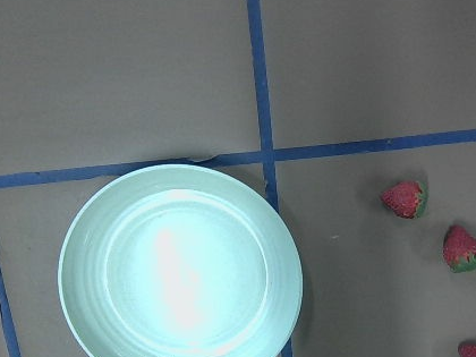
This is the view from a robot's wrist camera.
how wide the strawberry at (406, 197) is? Approx. 1.4 inches.
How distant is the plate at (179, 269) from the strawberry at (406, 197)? Approx. 7.8 inches.
